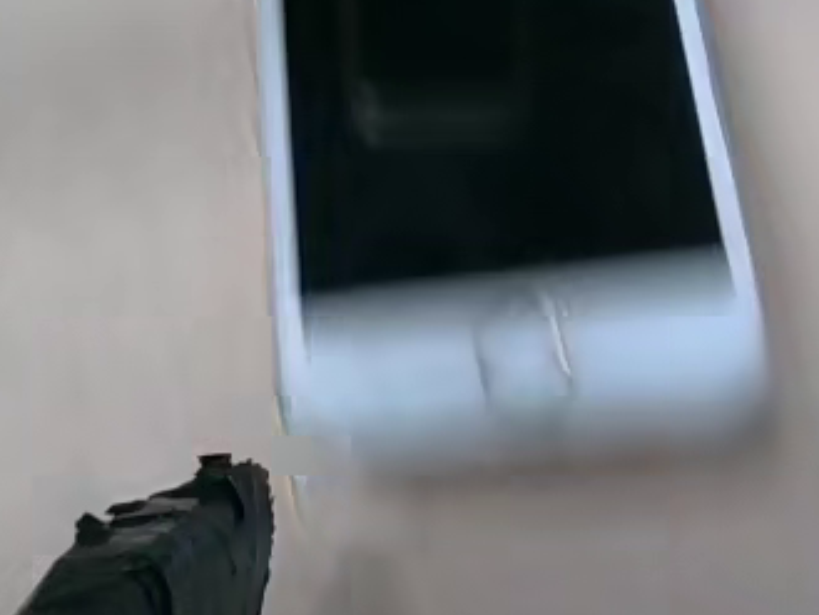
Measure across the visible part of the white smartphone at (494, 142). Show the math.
Real size ~ 5.9 cm
Opposite edges: (266, 158), (723, 127)
Size in pixels = sqrt((723 - 266)**2 + (158 - 127)**2) = 458 px
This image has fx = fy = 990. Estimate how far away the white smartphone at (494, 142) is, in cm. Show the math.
Distance = focal length * real size / size in pixels = 990 * 5.9 / 458 = 12.8 cm
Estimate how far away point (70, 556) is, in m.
0.077
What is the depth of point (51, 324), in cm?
13.4
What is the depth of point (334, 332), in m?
0.120
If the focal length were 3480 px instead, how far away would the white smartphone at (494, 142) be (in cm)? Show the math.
Distance = focal length * real size / size in pixels = 3480 * 5.9 / 458 = 44.8 cm
